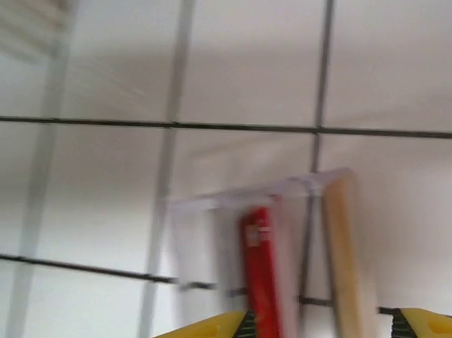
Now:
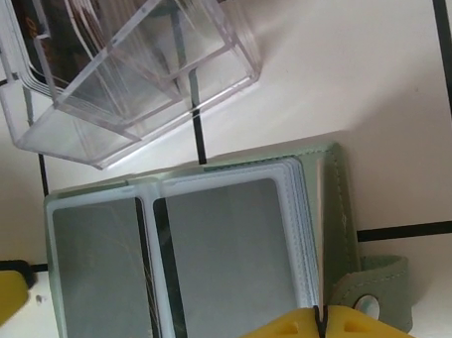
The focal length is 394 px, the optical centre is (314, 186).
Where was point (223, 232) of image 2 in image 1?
out of view
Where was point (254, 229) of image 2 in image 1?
out of view
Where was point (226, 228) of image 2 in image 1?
out of view
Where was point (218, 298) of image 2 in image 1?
out of view
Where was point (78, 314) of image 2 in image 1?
out of view
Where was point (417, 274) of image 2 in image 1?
out of view
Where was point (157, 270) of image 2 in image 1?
out of view
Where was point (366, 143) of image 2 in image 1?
out of view
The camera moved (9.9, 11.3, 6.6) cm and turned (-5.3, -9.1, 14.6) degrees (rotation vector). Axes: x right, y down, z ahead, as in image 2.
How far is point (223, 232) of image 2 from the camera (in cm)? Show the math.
In image 1: out of view, so can't triangulate
Depth by eye ≈ 15.1 cm
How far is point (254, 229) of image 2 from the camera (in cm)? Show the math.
In image 1: out of view, so can't triangulate
Depth by eye ≈ 14.6 cm
